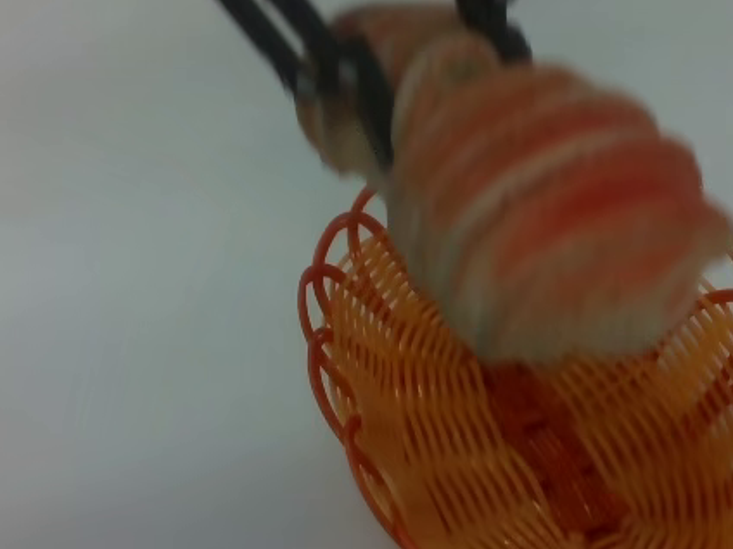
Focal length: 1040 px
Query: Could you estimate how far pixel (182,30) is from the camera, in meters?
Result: 0.527 meters.
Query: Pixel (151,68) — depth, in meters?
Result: 0.499 meters.
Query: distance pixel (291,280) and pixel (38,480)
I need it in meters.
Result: 0.110 meters.
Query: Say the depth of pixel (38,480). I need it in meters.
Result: 0.311 meters.
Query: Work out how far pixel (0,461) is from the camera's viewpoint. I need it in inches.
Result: 12.5 inches.
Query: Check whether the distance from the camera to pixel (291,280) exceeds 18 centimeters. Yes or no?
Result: Yes.
